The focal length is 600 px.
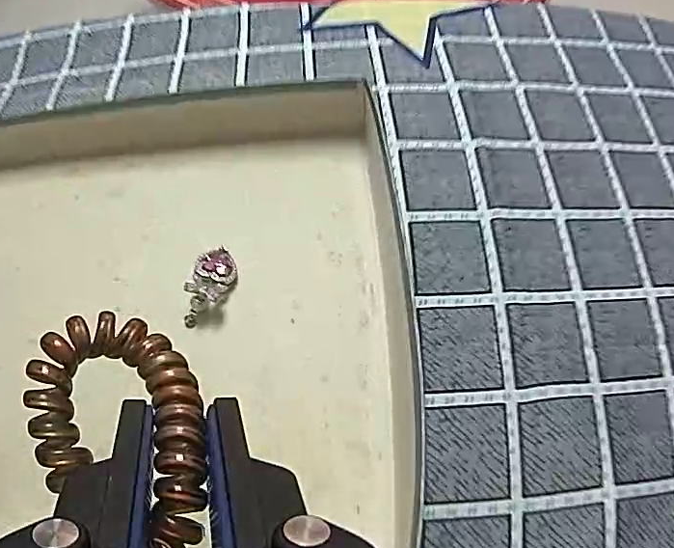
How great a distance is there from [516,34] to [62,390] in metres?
0.33

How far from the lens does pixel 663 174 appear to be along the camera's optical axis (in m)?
0.28

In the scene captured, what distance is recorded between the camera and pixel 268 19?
350 millimetres

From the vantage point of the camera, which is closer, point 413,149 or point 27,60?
point 413,149

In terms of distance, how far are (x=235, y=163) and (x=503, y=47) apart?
0.596 feet

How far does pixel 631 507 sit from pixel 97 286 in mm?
245

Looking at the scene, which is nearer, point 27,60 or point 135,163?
point 135,163

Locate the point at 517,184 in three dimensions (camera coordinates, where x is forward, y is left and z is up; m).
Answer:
(0.279, -0.090, 0.042)

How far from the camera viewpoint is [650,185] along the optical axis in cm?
28.0

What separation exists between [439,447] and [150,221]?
16.2cm

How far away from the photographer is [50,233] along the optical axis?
10.28 inches

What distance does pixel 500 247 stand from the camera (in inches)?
10.27

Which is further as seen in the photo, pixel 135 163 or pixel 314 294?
pixel 135 163

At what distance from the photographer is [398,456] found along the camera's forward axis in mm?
210

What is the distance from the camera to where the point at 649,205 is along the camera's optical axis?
0.27 m

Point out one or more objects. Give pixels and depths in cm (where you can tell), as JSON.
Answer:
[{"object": "silver pendant", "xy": [212, 280], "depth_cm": 23.9}, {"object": "brown spiral hair tie", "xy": [61, 384]}, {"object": "shallow cream tray", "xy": [114, 147], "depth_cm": 28.2}]

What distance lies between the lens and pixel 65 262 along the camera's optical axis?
0.25 metres

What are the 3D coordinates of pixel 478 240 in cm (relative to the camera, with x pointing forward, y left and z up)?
(26.3, -6.5, 1.5)
